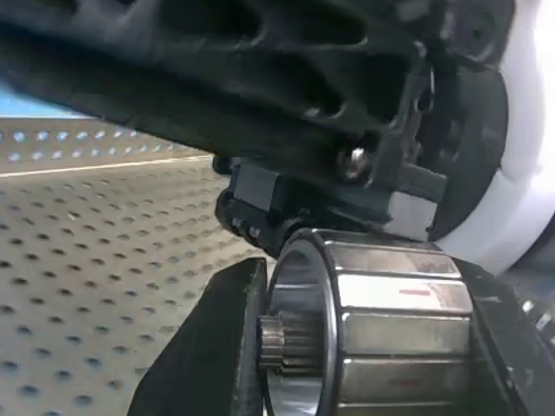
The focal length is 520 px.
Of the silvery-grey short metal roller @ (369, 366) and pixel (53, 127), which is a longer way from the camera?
pixel (53, 127)
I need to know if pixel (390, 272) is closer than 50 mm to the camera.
no
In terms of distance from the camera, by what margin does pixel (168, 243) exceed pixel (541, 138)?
242 mm
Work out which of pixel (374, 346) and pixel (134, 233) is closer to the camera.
pixel (374, 346)
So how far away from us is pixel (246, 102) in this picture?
70 mm
